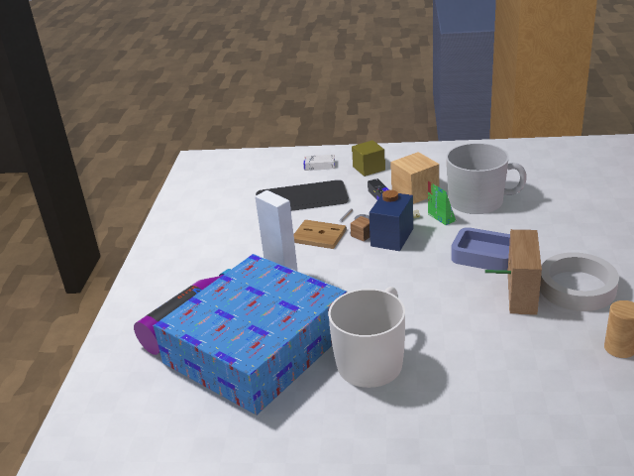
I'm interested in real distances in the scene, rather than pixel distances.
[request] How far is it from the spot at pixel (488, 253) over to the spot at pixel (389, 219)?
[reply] 14.7 cm
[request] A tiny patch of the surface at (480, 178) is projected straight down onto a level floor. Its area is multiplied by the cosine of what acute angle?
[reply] 87°
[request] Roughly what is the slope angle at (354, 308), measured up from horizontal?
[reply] 88°
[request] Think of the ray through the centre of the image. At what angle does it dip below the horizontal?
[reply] 33°
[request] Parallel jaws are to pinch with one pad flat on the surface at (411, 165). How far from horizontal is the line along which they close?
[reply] 90°
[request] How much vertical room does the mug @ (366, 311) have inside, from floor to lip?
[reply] 7.6 cm
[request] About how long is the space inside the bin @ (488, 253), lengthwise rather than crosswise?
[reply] 7.0 cm
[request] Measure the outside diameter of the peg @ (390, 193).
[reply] 2.3 cm
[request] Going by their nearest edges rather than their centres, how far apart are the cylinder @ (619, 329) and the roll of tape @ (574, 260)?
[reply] 5.6 cm
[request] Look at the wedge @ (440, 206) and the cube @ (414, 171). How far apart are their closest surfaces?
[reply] 3.9 cm
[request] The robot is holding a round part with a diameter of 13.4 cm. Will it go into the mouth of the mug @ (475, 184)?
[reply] nope
